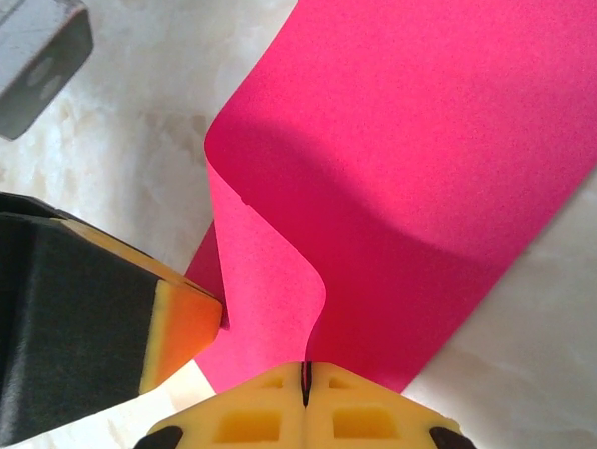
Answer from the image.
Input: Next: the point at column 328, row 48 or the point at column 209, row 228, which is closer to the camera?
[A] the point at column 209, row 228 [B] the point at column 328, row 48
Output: B
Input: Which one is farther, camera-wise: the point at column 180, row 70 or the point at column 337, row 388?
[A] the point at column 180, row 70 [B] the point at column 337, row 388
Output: A
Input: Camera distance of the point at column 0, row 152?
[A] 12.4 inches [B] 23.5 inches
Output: A
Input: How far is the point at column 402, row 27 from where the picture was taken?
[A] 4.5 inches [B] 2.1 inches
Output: A
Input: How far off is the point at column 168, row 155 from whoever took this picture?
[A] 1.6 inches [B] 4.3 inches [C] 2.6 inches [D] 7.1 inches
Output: D
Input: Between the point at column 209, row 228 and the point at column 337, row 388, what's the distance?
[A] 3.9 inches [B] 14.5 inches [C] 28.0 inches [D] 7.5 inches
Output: A
